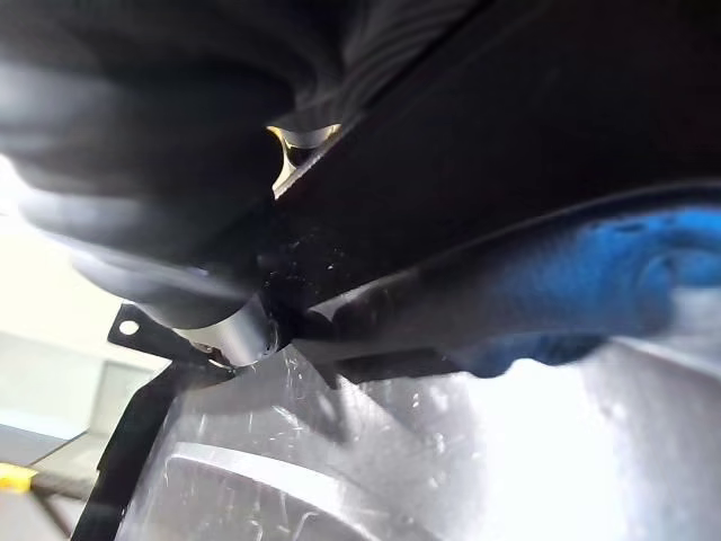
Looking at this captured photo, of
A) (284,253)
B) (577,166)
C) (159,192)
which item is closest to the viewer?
(159,192)

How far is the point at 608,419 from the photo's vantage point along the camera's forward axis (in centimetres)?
8.0

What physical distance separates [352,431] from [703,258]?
0.362 ft

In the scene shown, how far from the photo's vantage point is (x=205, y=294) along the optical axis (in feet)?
0.34

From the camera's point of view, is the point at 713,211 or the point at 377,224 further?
the point at 377,224

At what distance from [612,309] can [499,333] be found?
0.03 m

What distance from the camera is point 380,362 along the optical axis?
0.13m

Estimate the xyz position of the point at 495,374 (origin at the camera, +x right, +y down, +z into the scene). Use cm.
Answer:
(4.3, 2.5, 10.0)

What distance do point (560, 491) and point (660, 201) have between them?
0.07m

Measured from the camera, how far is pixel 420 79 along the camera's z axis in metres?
0.08

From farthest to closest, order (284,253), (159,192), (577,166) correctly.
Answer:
(284,253) → (577,166) → (159,192)

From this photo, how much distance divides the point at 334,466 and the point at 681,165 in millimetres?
136

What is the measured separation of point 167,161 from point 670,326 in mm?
110

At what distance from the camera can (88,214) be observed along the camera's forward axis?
0.07 metres

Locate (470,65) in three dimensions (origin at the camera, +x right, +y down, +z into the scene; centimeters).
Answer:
(2.7, -4.8, 7.7)

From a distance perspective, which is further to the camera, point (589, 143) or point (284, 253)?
point (284, 253)

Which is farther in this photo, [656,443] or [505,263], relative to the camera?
[505,263]

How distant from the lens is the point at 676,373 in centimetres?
7.4

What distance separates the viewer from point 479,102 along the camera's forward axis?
0.08m

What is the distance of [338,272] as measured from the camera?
0.13m

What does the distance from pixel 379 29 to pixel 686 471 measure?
4.04 inches

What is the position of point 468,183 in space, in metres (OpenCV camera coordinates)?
(0.035, -0.029, 0.100)

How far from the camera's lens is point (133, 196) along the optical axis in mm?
67
